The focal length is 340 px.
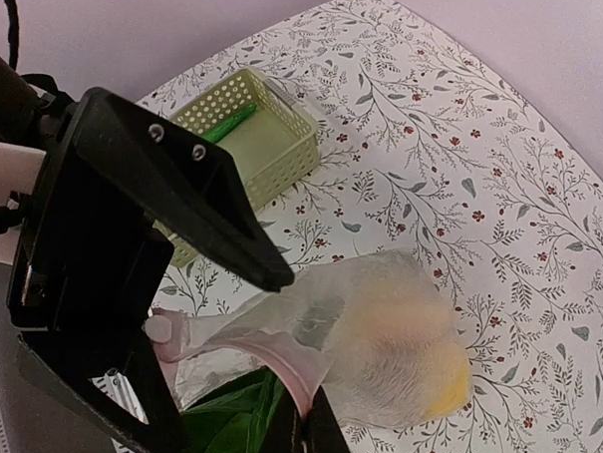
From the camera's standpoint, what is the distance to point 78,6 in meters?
0.48

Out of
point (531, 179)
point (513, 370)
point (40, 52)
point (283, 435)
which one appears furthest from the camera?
point (40, 52)

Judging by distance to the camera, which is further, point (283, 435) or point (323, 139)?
point (323, 139)

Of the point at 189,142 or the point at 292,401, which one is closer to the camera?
the point at 292,401

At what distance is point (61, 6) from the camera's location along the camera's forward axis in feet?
1.51

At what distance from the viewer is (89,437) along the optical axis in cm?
39.6

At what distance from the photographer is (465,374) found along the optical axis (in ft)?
1.08

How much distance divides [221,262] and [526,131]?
55.6 centimetres

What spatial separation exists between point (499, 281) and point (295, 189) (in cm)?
31.2

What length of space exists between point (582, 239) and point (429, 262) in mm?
240

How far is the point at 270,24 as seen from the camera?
0.75 m

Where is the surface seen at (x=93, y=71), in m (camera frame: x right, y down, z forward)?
(-0.473, -0.351, 0.616)

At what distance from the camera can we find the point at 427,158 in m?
0.47

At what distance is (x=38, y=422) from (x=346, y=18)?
3.383 feet

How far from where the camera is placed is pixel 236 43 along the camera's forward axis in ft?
2.28

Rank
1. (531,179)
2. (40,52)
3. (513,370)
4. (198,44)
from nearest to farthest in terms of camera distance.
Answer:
(513,370)
(531,179)
(40,52)
(198,44)

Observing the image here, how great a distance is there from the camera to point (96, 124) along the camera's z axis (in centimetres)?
8.5

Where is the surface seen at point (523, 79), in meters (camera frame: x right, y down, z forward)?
(0.385, -0.253, 0.463)

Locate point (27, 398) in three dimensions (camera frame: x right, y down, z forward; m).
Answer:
(-0.524, 0.332, 0.444)

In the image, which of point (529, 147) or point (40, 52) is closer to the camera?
point (529, 147)

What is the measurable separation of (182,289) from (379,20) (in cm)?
65.4

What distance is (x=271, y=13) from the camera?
0.73 m
